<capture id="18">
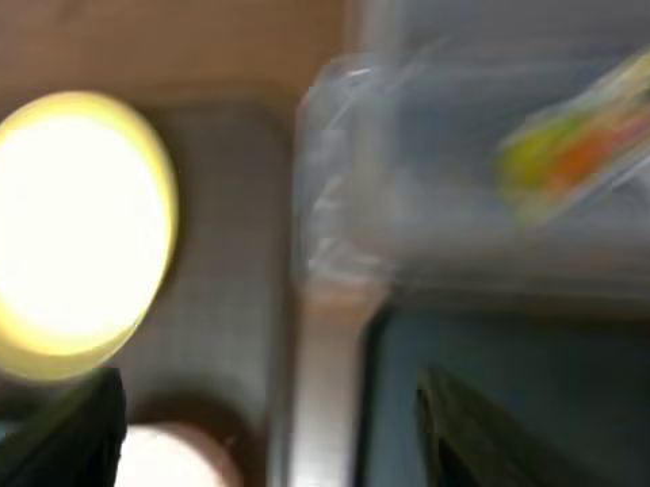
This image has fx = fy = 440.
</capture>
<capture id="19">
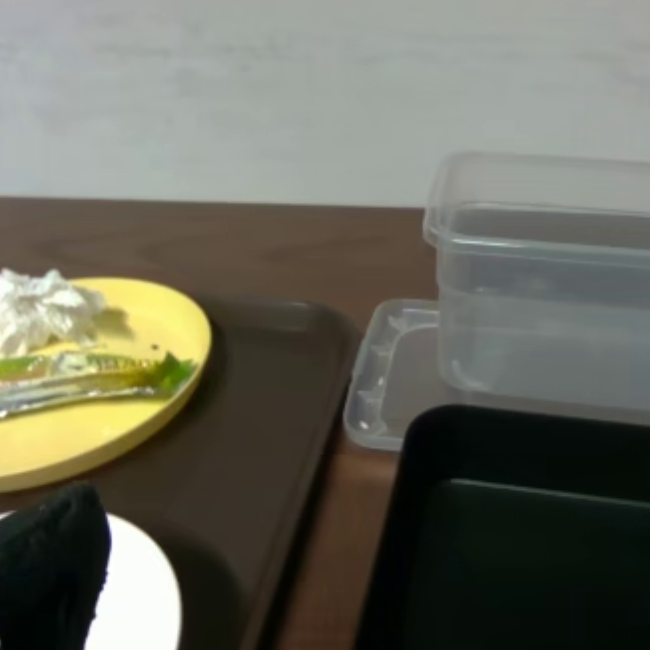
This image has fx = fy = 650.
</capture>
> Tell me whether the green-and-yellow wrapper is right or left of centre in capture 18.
right
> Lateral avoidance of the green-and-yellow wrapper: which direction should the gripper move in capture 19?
right
